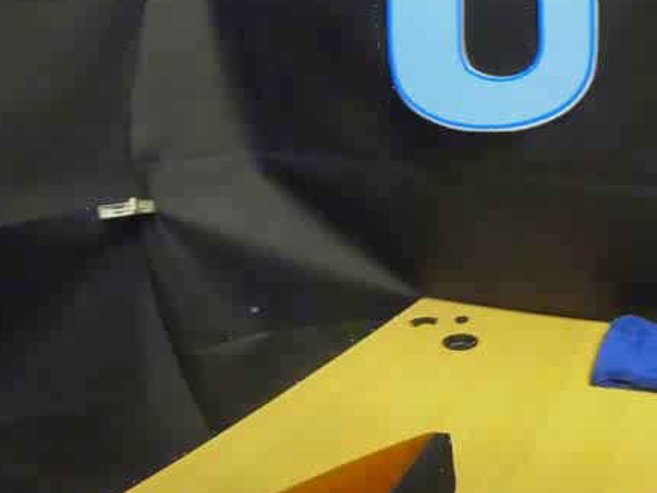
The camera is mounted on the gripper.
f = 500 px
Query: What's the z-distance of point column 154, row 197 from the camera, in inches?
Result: about 32.6 in
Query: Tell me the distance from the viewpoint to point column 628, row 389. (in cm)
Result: about 48.1 cm
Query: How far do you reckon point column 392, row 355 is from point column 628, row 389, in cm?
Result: about 33.4 cm
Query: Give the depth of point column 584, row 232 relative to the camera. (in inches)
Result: about 22.6 in
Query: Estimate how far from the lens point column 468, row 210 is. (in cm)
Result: about 67.5 cm
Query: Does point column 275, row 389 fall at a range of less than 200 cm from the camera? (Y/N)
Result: Y
